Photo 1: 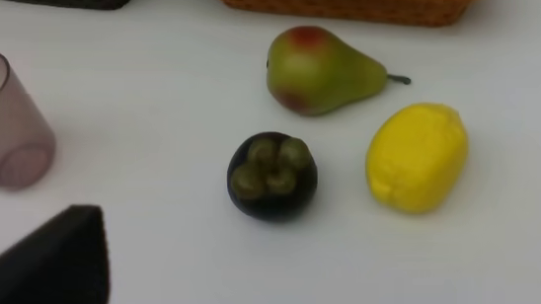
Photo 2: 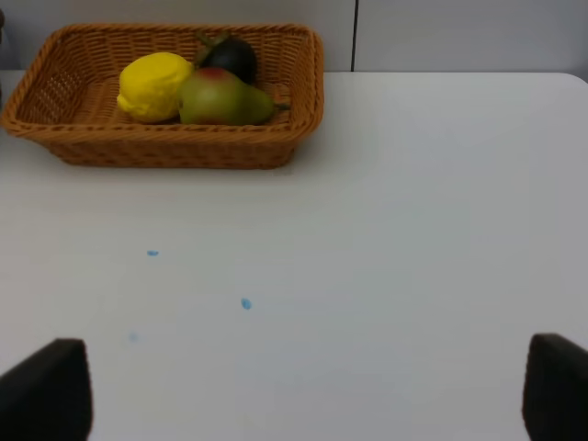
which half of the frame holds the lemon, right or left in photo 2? Left.
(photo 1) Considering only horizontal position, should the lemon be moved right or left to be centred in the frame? Left.
